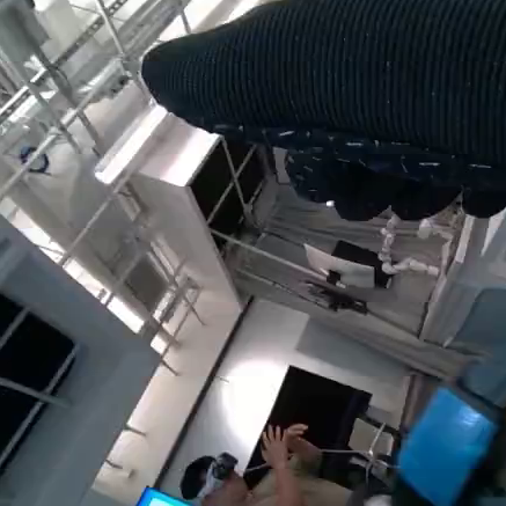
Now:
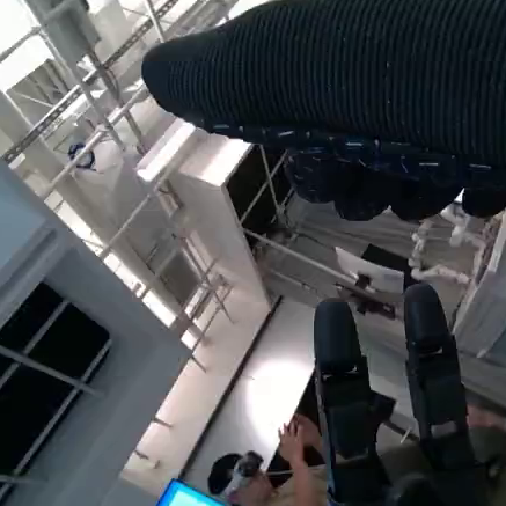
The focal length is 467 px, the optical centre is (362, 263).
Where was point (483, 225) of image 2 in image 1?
[451, 217]
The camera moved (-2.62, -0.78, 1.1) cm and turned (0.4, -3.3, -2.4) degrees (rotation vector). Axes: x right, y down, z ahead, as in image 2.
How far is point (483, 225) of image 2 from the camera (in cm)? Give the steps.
Match in image 1: (451, 217)
Lens distortion: small
Without the rotation = (451, 217) rotated by (-0.4, 3.3, 2.4) degrees = (481, 224)
Shift in x = 481 - 483 = -2 px, too small to triangulate
Depth by eye ≈ 384.0 cm
